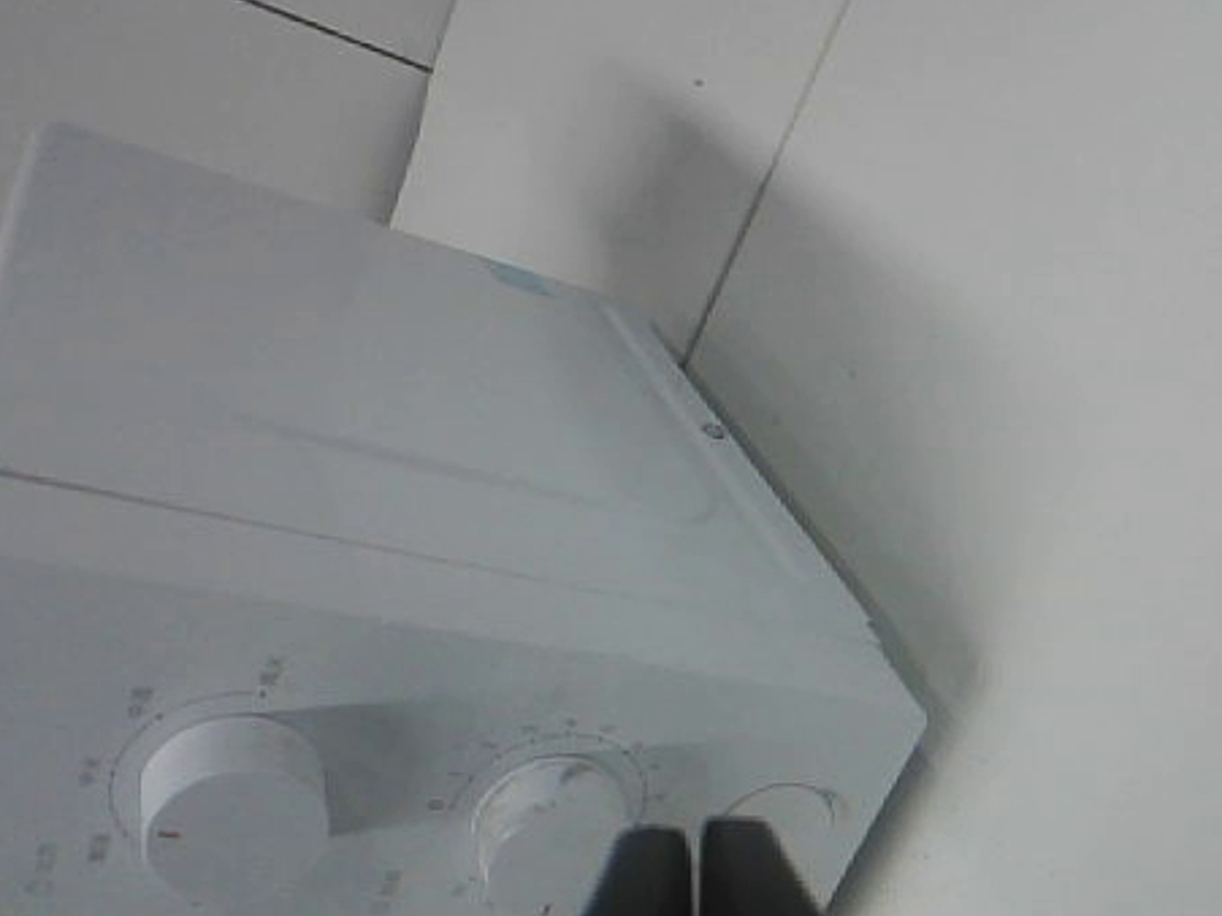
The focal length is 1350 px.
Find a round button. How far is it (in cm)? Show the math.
Location: (234, 795)
Edge pixels: (142, 810), (326, 810)
Span in the image = 326 - 142 = 184 px
Physical span ≈ 3.6 cm
Distance from the camera = focal length * physical span / span in the image = 1350 * 3.6 / 184 = 26.4 cm
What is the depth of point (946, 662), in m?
0.37
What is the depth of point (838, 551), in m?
0.43
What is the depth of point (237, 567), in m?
0.27
